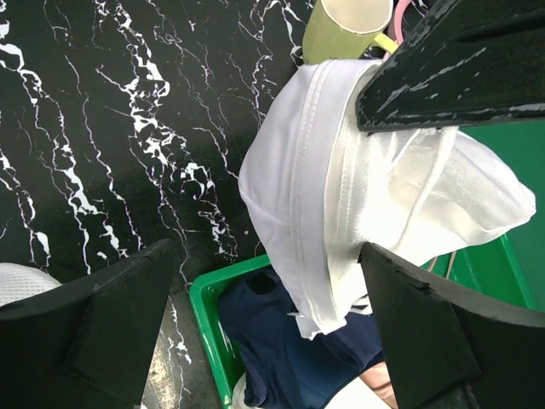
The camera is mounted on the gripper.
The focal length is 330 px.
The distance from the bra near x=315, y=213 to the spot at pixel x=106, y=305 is 73 mm.
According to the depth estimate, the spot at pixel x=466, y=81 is 91 mm from the camera.
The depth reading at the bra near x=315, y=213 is 122 mm.
